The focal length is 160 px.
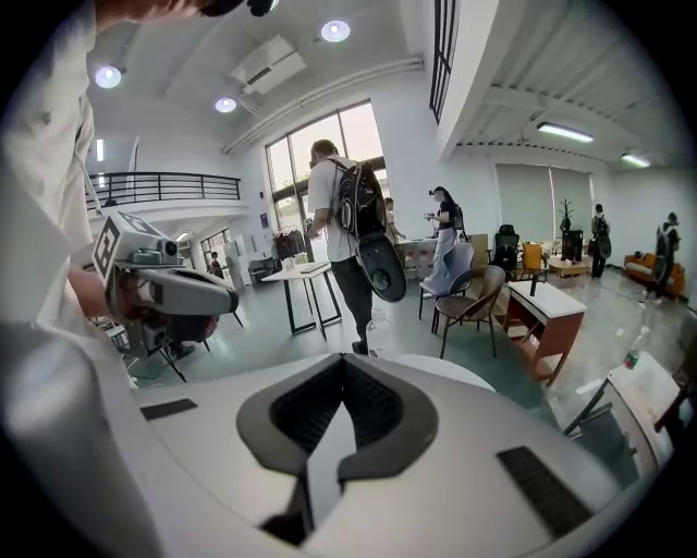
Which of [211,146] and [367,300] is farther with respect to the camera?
[211,146]

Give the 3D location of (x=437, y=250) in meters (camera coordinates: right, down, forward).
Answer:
(1.549, -0.388, 2.530)

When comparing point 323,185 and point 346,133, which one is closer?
point 323,185

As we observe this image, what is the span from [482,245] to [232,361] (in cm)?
471.1

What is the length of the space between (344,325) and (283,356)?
2.663 feet

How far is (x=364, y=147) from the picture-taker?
3445 mm

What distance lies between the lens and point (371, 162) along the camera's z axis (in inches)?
135.76

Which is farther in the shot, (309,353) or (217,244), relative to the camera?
(217,244)

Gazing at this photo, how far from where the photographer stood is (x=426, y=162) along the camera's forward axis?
2.898 m

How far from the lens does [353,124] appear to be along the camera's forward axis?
131.18 inches

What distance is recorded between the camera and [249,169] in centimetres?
443.0

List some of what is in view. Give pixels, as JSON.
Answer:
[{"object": "backpack", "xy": [350, 217]}]

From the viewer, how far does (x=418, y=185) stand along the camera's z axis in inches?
122.26

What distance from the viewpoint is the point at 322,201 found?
1.041m

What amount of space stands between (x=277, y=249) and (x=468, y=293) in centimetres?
475.9

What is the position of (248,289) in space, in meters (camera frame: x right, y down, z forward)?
(-2.822, 0.473, 4.484)

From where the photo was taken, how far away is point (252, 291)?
4155 millimetres

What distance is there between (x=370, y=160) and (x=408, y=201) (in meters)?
1.355
